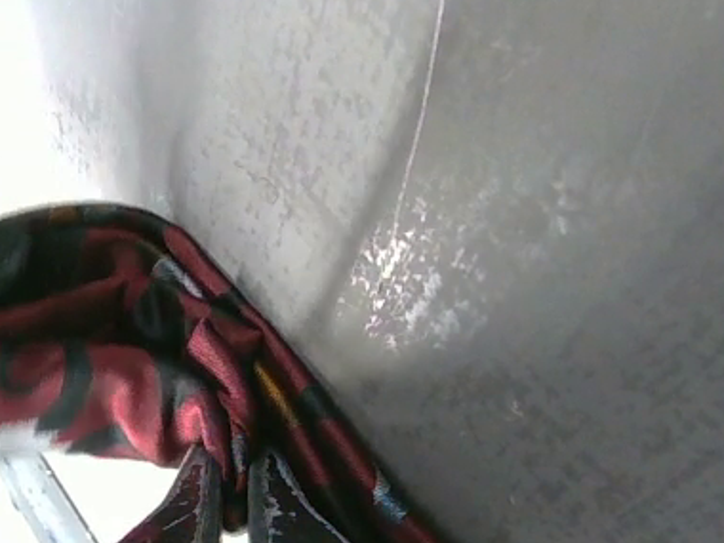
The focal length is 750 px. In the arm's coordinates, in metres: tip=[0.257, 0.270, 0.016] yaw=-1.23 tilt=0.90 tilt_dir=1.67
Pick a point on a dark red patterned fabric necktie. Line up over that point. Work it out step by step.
Dark red patterned fabric necktie: pixel (122, 349)
Where the gripper would land: (267, 441)
Offset right in the image ≈ -0.014 m
Offset up in the image ≈ 0.025 m
Image right, in the arm's axes = (cos(yaw), sin(yaw)) = (cos(-1.23), sin(-1.23)) = (0.334, -0.942)
Image up, in the arm's axes = (-sin(yaw), cos(yaw)) = (0.942, 0.334)
Move = offset right · image right + offset up · image up = -0.014 · (0.334, -0.942) + 0.025 · (0.942, 0.334) = (0.019, 0.022) m
Goal = tip + move = (0.257, 0.270) + (0.019, 0.022) = (0.276, 0.292) m
Distance to move = √(0.019² + 0.022²) = 0.029 m
Lined up before moving (within 0.02 m)? 0.029 ≥ 0.02, so no
